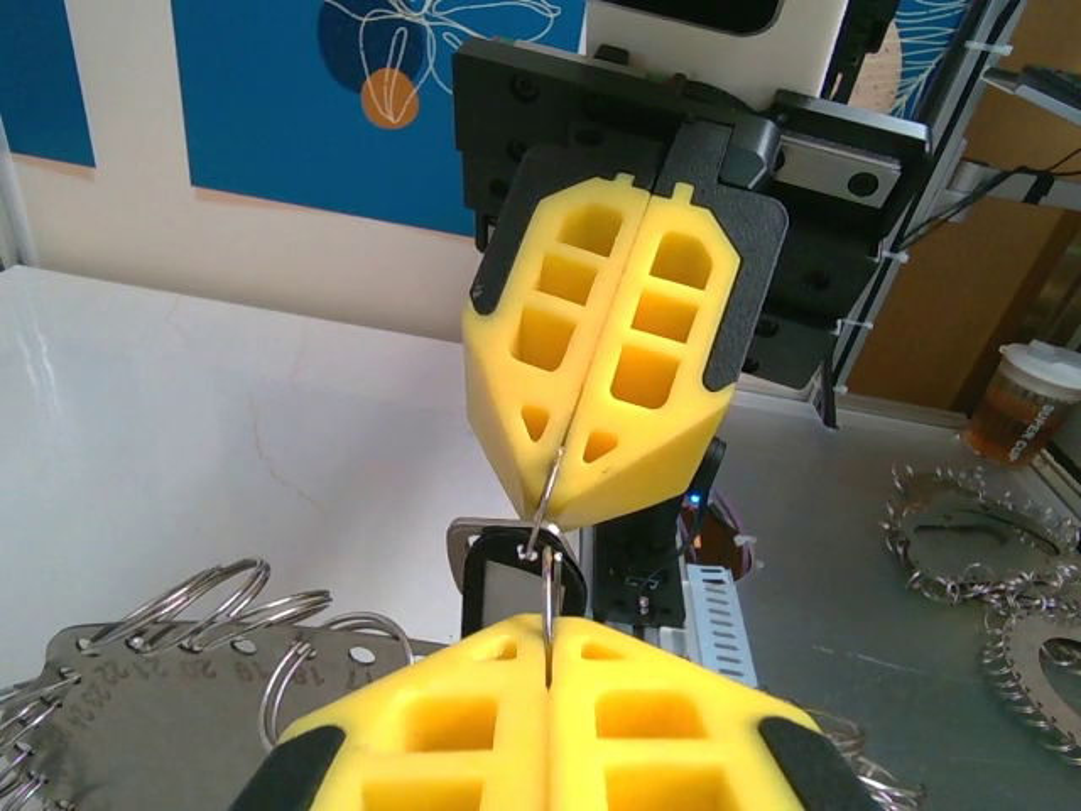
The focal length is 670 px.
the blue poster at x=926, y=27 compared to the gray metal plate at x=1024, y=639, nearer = the gray metal plate
